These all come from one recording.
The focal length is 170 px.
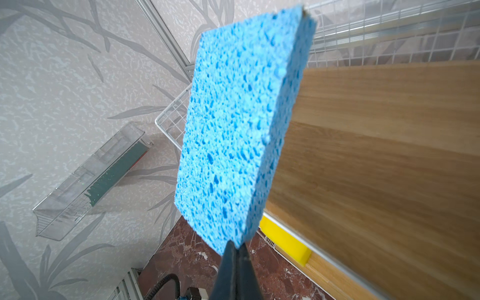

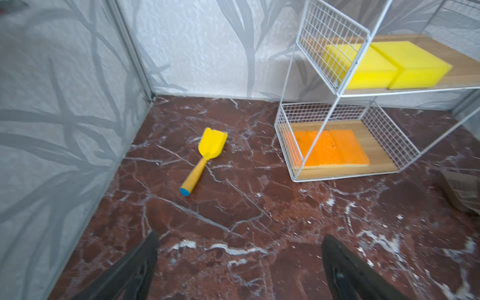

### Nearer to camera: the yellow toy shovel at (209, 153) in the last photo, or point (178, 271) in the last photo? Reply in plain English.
That would be point (178, 271) in the last photo.

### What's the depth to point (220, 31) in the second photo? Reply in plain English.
Maybe 519 mm.

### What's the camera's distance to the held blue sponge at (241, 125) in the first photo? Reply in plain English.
Roughly 84 mm from the viewpoint.

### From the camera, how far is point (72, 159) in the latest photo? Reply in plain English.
Estimated at 390 mm.

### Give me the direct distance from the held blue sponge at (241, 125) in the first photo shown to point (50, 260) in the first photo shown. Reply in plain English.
~822 mm

